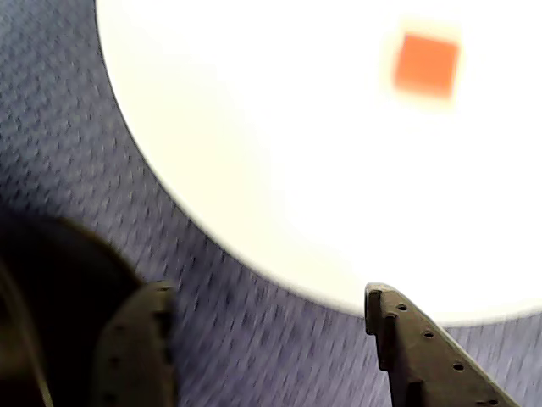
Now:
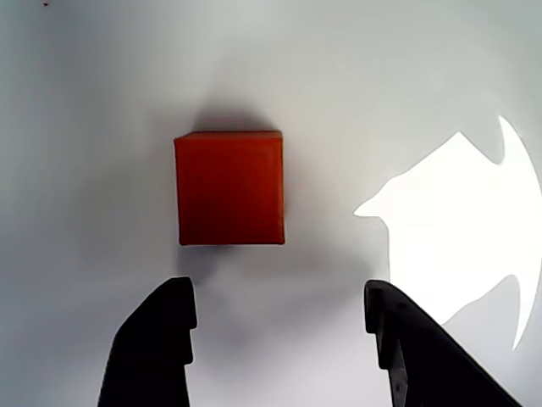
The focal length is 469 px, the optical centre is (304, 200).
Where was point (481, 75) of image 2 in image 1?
out of view
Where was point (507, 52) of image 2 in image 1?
out of view
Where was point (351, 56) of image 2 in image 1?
out of view
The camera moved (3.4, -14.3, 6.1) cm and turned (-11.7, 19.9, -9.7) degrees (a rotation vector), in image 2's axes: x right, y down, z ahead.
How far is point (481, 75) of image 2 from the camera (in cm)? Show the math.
Same point in image 1: out of view, so can't triangulate
Depth by eye ~ 12.1 cm
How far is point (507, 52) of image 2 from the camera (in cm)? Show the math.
Same point in image 1: out of view, so can't triangulate
Depth by eye ~ 12.1 cm
